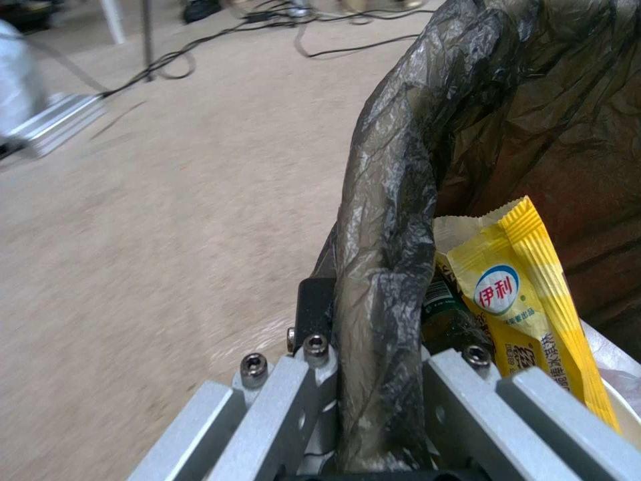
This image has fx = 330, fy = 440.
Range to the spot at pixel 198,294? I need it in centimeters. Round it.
57cm
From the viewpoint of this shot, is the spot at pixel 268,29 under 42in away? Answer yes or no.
No
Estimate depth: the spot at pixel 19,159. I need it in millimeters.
943mm
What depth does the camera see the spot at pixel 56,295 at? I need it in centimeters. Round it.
60cm
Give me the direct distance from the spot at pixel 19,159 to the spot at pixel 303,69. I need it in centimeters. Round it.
90cm
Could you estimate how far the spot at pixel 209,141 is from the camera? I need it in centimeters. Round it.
92cm
